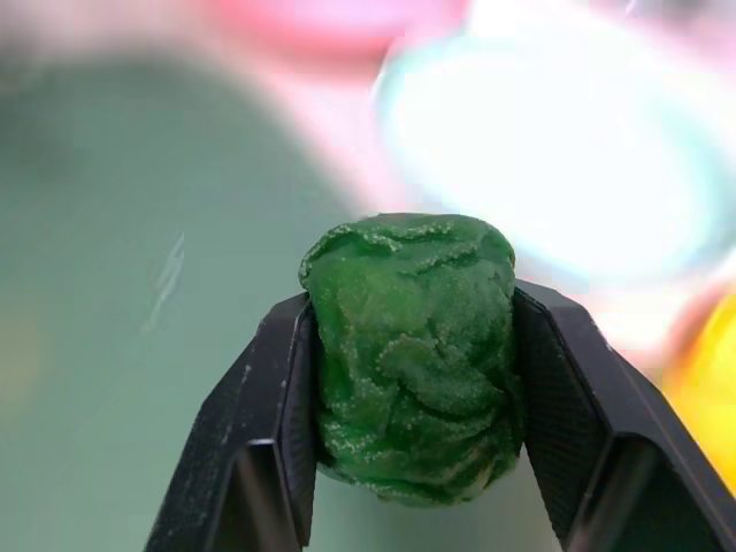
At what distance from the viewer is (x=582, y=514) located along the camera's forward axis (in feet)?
0.211

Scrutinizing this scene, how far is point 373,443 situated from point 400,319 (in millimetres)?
20

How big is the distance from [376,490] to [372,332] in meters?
0.028

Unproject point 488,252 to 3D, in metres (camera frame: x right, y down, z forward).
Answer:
(0.023, -0.004, 0.083)

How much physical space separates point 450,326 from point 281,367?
0.092 ft

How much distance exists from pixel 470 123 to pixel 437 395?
0.238 meters

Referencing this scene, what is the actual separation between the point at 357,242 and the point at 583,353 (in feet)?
0.132

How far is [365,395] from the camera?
2.79 inches

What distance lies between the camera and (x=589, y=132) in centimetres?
28.1

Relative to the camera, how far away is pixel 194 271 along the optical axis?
0.626ft

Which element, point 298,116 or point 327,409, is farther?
point 298,116

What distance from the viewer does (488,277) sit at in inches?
3.14

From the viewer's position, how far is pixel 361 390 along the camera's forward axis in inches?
2.80

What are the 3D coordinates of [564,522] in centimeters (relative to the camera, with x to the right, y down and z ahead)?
(3.0, 3.7, 6.7)

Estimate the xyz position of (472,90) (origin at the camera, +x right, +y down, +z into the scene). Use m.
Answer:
(0.069, -0.117, 0.285)

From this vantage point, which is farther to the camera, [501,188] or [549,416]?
[501,188]

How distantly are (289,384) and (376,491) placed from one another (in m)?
0.028

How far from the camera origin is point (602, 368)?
64 millimetres

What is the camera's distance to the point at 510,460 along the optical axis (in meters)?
0.080

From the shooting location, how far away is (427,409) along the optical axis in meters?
0.072
